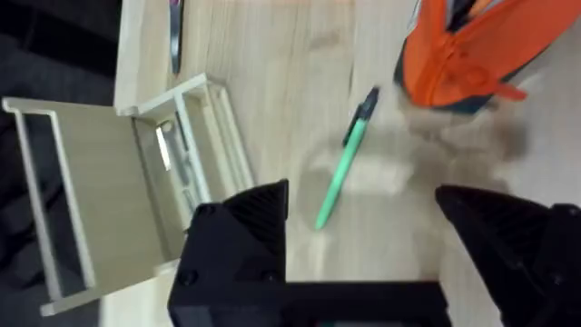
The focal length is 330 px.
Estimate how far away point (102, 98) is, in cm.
169.4
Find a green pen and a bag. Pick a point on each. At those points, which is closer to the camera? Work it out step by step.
Green pen: at (344, 161), depth ≈ 31.6 cm
Bag: at (463, 50), depth ≈ 21.5 cm
Compare the depths: 21.5 < 31.6
Closer to the camera: bag
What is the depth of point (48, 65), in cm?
186.7
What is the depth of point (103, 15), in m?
1.65
